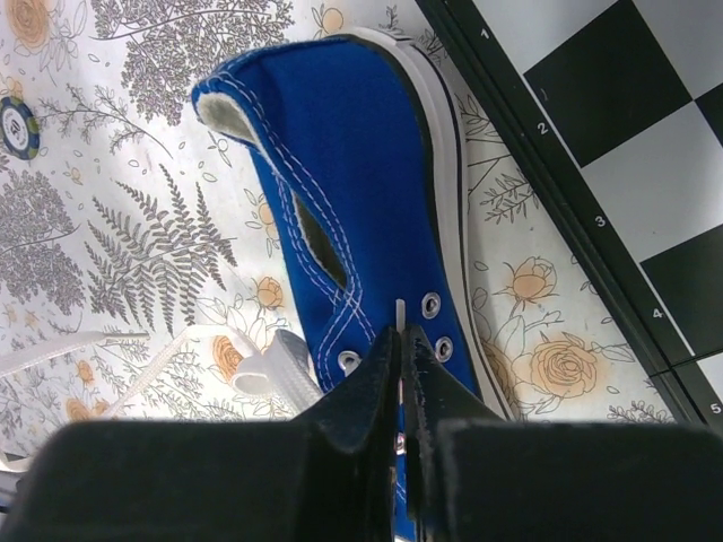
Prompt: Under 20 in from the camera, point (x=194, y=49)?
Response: yep

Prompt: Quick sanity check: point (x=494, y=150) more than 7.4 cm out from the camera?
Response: yep

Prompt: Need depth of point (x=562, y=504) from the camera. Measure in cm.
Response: Point (x=562, y=504) sits about 2.9 cm away.

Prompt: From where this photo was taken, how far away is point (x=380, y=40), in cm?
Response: I'd estimate 16.3 cm.

